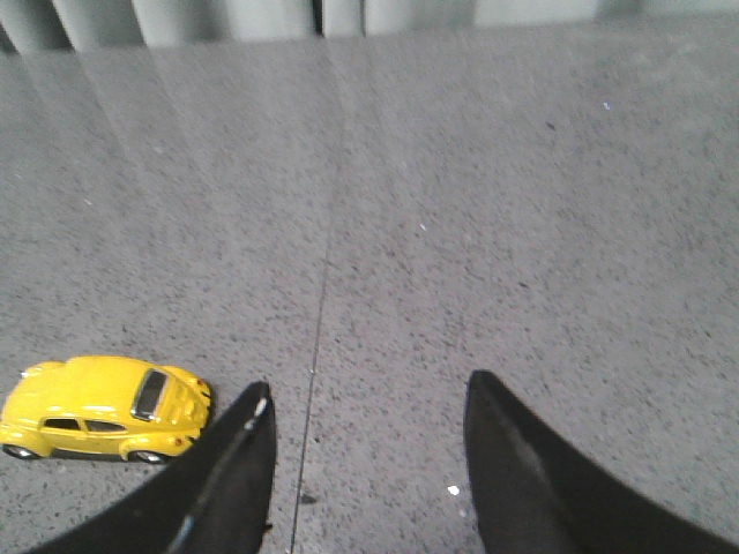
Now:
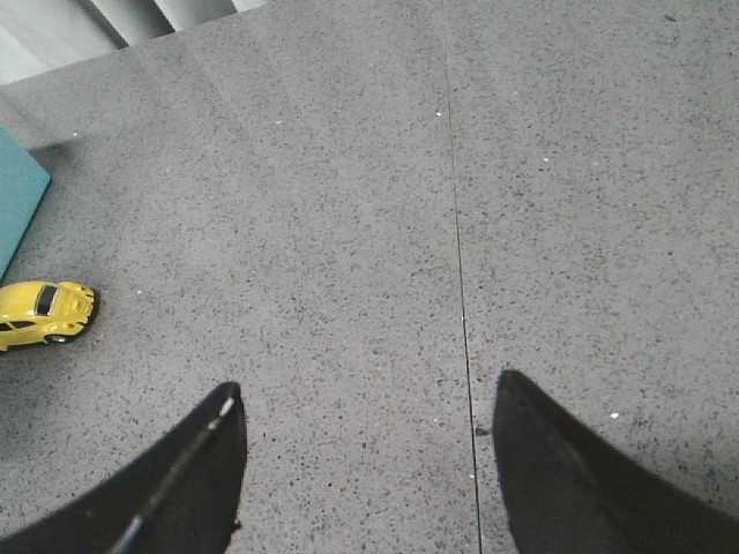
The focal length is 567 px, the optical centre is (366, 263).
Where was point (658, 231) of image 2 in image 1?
[519, 308]
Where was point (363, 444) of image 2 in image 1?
hidden
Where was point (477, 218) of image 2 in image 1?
[347, 272]
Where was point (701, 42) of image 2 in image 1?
[575, 149]
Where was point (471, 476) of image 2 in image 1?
[285, 553]
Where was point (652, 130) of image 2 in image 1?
[524, 217]
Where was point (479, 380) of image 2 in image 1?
[316, 440]
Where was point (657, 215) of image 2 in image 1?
[520, 293]
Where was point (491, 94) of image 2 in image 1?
[381, 160]
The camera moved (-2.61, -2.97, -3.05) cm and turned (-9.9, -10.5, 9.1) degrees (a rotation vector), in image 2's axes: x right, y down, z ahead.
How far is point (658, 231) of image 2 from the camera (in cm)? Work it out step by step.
In image 1: (519, 308)
Lens distortion: small
Without the rotation = (519, 308) rotated by (9.9, 10.5, -9.1) degrees = (636, 174)
Disparity in y = 174 - 231 = -57 px
Pixels from centre = 174 - 263 = -89 px
Depth = (focal length · move down - pixels from centre · move ahead) / disparity = (567 · (-2.97) - (-89) · (-3.05)) / (-57) = (-1683.99 - 271.45) / (-57) = -1955.44 / (-57) = 34.3 cm
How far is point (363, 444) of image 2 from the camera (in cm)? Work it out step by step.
In image 1: hidden, so can't triangulate
Depth by eye ≈ 32.8 cm
